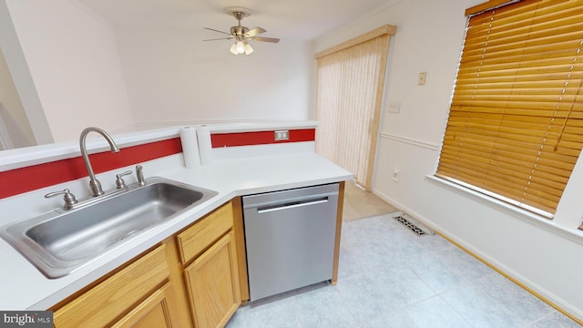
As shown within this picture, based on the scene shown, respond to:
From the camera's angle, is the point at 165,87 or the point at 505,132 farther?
the point at 165,87

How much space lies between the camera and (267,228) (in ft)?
4.00

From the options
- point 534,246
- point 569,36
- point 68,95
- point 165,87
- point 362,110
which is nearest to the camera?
point 569,36

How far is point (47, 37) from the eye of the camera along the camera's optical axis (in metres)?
1.92

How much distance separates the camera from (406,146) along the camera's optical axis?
2422mm

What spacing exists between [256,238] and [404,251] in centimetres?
142

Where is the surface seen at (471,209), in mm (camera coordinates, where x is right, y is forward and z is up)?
(1541, 1820, -386)

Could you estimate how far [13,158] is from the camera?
780 millimetres

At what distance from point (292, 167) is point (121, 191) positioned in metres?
0.94

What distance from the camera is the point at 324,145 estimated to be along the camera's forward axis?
4.23 meters

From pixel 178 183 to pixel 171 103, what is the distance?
10.8ft

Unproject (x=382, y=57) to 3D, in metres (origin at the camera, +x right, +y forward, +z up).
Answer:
(1.09, 2.55, 1.27)

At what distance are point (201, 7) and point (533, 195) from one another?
3.70m

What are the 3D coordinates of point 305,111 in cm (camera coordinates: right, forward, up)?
(31, 466, 115)

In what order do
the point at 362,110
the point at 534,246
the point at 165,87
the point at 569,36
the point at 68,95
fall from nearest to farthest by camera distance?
the point at 569,36, the point at 534,246, the point at 68,95, the point at 362,110, the point at 165,87

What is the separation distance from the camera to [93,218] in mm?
968

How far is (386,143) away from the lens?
107 inches

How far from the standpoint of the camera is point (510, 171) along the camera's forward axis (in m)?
1.57

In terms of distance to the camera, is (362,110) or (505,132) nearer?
(505,132)

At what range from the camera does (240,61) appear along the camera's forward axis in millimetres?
3949

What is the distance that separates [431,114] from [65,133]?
3596 millimetres

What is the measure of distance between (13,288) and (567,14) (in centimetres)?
270

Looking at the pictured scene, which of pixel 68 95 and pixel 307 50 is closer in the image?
pixel 68 95
